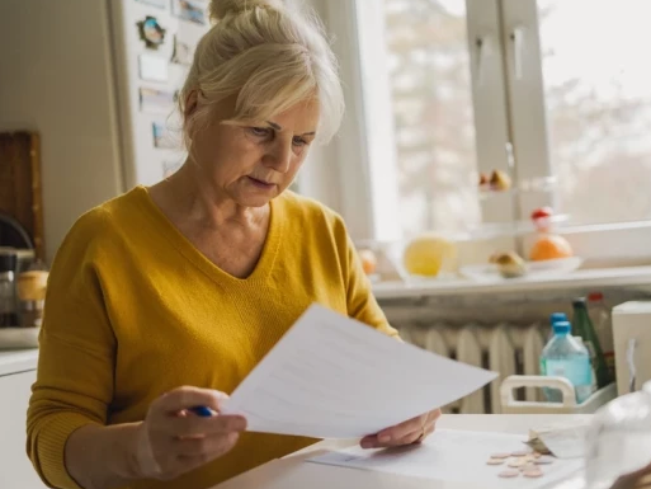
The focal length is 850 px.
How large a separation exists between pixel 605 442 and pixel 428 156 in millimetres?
1675

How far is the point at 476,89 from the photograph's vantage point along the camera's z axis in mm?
2159

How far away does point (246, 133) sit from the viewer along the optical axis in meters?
1.09

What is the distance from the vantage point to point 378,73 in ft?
7.77

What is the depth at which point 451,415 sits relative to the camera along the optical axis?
1104 millimetres

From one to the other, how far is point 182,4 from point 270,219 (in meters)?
1.10

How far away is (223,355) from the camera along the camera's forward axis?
1.04 metres

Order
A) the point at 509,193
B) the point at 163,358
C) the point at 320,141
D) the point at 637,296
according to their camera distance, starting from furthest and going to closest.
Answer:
the point at 509,193
the point at 637,296
the point at 320,141
the point at 163,358

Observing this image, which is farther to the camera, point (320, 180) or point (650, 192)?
point (320, 180)

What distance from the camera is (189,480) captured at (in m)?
1.00

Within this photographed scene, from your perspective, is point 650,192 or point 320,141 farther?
point 650,192

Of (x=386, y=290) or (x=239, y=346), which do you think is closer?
(x=239, y=346)

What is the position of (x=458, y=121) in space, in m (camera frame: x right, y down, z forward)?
(0.35, -0.32, 2.21)

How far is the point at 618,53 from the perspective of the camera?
202cm

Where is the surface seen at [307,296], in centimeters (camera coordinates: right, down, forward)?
(-2, 7, 116)

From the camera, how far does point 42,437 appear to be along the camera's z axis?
0.94 m

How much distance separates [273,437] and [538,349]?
37.3 inches

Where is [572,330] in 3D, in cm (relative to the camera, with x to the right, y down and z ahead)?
(54, 19, 183)

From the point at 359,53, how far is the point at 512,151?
1.77ft

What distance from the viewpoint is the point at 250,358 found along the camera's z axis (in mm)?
1070

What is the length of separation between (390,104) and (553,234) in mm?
620

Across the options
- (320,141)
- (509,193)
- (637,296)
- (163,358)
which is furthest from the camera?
(509,193)

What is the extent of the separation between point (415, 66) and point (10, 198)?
1.09m
